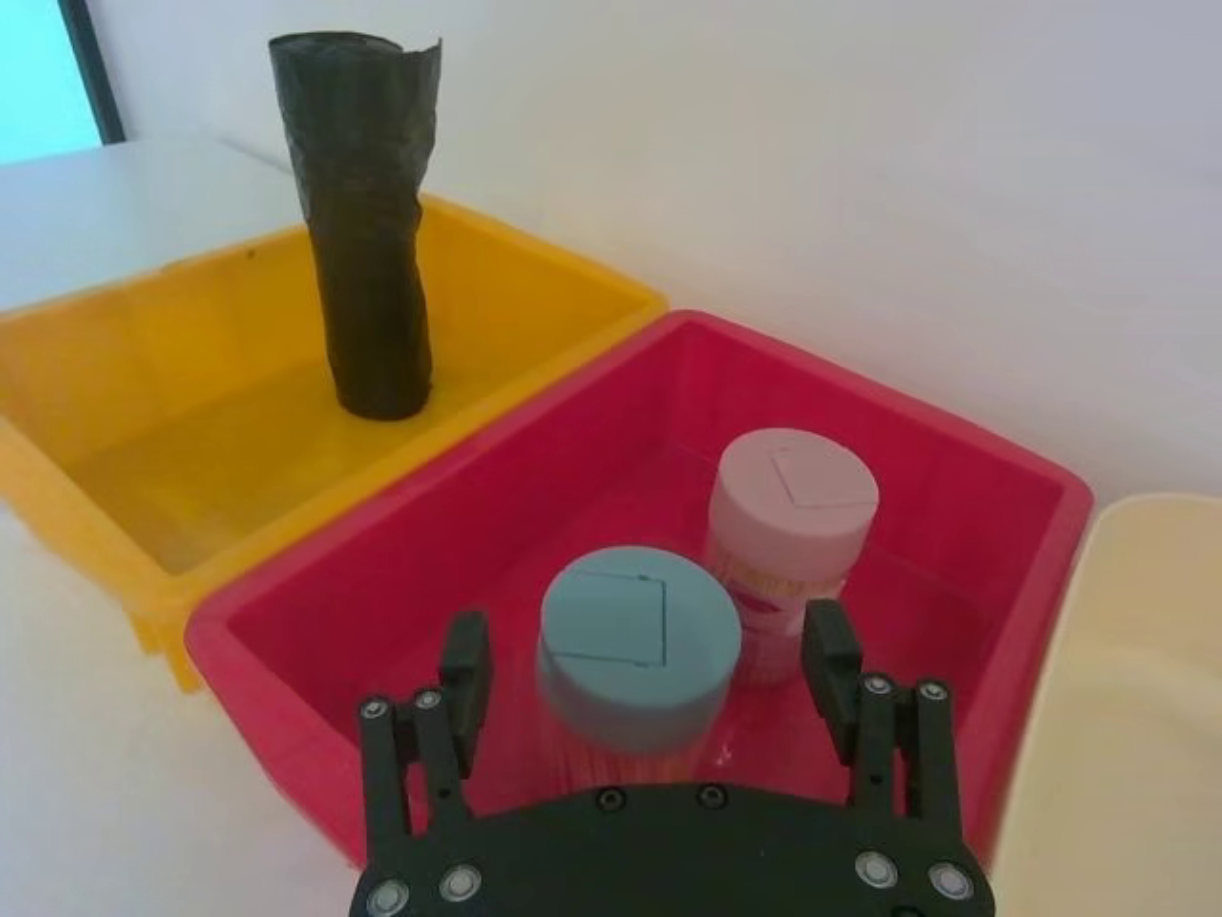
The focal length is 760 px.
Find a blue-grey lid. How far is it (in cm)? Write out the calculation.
Pixel: (638, 635)
Edge pixels: (627, 752), (650, 549)
Apparent size = √((650 - 627)² + (752 - 549)²) = 204 px
True size ≈ 5.1 cm
Distance = focal length · true size / apparent size = 760 · 5.1 / 204 = 19.0 cm
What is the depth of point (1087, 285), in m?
0.307
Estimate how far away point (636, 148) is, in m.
0.399
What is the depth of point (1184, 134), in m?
0.267
